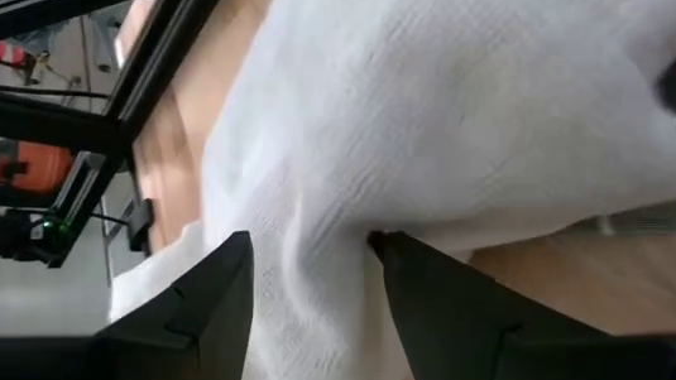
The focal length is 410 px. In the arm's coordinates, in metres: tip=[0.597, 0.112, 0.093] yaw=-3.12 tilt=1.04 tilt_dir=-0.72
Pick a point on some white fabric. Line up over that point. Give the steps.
White fabric: pixel (461, 164)
Where the gripper would land: (319, 251)
Offset right in the picture ~ 0.032 m
Offset up in the picture ~ 0.019 m
Picture right, in the arm's axes = (cos(yaw), sin(yaw)) = (cos(-3.12), sin(-3.12)) = (-1.000, -0.022)
Picture up, in the arm's axes = (-sin(yaw), cos(yaw)) = (0.022, -1.000)
Move = offset right * picture right + offset up * picture up = 0.032 * (-1.000, -0.022) + 0.019 * (0.022, -1.000) = (-0.032, -0.020) m
Goal = tip + move = (0.597, 0.112) + (-0.032, -0.020) = (0.565, 0.092) m
Length of the move = sqrt((-0.032)**2 + (-0.020)**2) = 0.038 m
Already lined up (within 0.02 m)? 0.038 >= 0.02, so no
